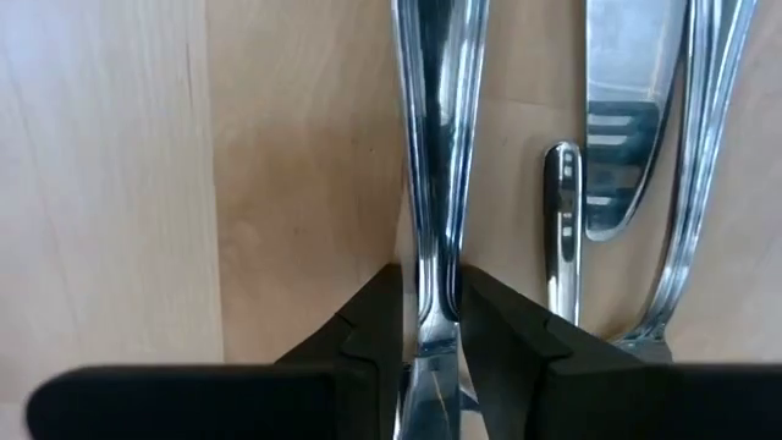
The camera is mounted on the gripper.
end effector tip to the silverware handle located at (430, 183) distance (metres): 0.034
